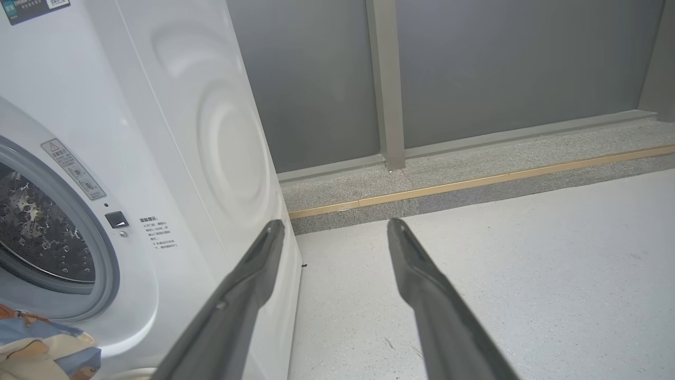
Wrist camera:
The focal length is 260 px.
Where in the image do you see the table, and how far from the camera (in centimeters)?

I can't tell, because I don't see any table.

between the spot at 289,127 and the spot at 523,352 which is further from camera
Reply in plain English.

Comparing the spot at 523,352 and the spot at 289,127, the more distant object is the spot at 289,127.

